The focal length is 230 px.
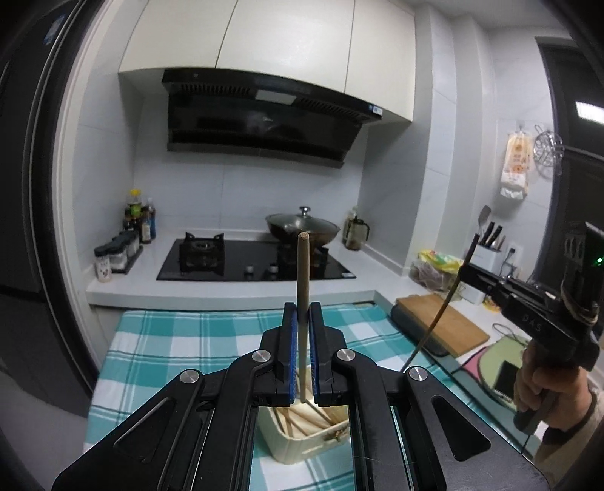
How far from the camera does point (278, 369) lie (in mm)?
74

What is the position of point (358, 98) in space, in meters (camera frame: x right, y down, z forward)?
(0.236, -0.618, 0.783)

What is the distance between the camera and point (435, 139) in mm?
829

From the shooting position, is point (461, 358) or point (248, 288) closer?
point (461, 358)

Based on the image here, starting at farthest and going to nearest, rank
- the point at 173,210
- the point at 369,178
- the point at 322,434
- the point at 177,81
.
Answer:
the point at 369,178, the point at 173,210, the point at 177,81, the point at 322,434

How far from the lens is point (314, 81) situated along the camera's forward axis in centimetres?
70.7

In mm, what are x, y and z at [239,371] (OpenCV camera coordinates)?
(-20, 41, 69)

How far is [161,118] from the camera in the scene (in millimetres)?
864

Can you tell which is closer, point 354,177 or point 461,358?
point 461,358

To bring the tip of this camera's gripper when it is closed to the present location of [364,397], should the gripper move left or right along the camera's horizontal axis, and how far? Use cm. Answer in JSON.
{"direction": "right", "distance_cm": 1.9}

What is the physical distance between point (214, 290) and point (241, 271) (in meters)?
0.159

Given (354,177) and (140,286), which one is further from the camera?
(354,177)

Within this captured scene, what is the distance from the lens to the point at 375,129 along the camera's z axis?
3.842 feet

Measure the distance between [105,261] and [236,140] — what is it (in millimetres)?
740

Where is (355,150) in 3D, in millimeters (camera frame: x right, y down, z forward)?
(329, -586, 1264)

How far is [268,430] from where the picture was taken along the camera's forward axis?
0.950ft

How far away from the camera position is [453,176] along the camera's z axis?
90.2cm

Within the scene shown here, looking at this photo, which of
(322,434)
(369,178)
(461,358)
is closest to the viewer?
(322,434)

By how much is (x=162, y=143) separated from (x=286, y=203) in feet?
2.427

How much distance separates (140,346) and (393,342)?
721 mm

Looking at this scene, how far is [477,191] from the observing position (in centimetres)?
79.6

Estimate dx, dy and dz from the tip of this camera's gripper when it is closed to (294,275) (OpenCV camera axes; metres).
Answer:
(-0.022, 0.061, 0.736)

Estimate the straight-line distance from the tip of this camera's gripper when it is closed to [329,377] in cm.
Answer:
6.1

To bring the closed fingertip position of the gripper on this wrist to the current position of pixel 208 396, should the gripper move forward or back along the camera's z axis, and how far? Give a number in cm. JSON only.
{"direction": "back", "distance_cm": 7.0}

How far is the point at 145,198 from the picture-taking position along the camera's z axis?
97.4 cm

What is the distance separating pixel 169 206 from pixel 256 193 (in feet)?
1.531

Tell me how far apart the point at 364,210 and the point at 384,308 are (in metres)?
0.675
